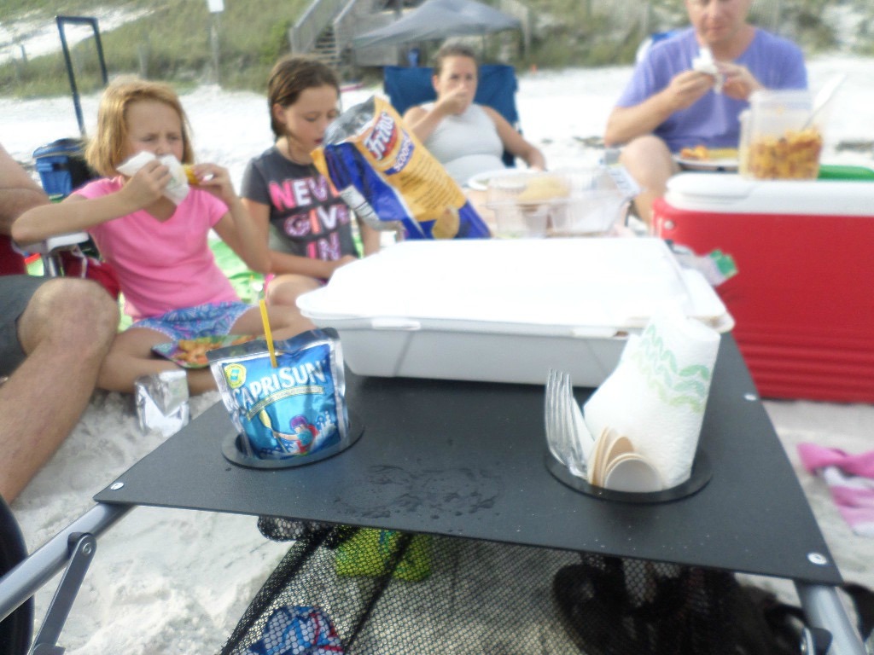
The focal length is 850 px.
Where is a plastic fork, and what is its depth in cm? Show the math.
Position in the image: (566, 425)
Edge pixels: (552, 368), (578, 477)
Size in the image = √((578 - 552)² + (477 - 368)²) = 112 px
Physical size ≈ 8.4 cm
Distance = focal length · physical size / size in the image = 850 · 8.4 / 112 = 63.8 cm
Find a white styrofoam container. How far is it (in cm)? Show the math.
Position in the image: (504, 307)
Edge pixels: (304, 315), (717, 297)
Size in the image = √((717 - 304)² + (315 - 297)²) = 413 px
Physical size ≈ 36.6 cm
Distance = focal length · physical size / size in the image = 850 · 36.6 / 413 = 75.3 cm
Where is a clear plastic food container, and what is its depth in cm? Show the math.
Position in the image: (554, 204)
Edge pixels: (486, 204), (627, 202)
Size in the image = √((627 - 486)² + (204 - 202)²) = 141 px
Physical size ≈ 19.7 cm
Distance = focal length · physical size / size in the image = 850 · 19.7 / 141 = 118.8 cm
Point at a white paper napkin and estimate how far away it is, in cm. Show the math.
Position in the image: (659, 393)
Edge pixels: (645, 458), (678, 310)
Size in the image = √((678 - 645)² + (458 - 310)²) = 152 px
Physical size ≈ 10.6 cm
Distance = focal length · physical size / size in the image = 850 · 10.6 / 152 = 59.3 cm
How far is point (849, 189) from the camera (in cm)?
120.4
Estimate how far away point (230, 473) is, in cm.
65.8
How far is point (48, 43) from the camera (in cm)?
157.7
